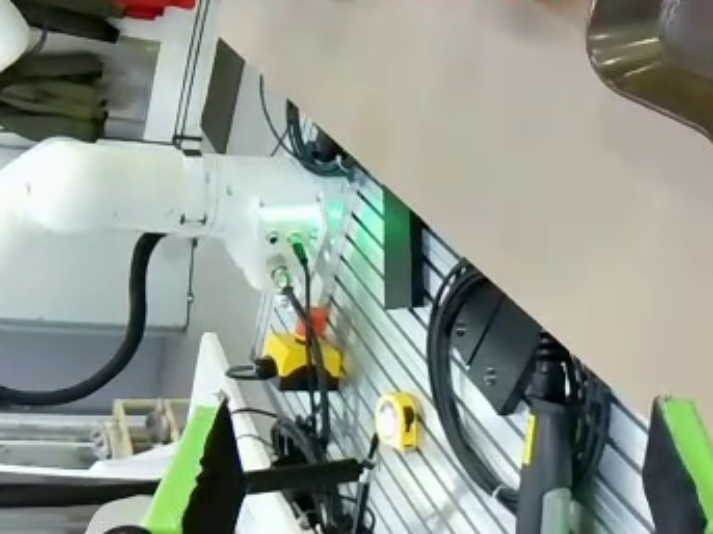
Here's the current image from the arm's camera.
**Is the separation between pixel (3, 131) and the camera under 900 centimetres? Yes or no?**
Yes

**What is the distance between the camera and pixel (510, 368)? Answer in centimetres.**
62.3 centimetres

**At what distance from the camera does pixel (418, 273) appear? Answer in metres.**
0.796 metres

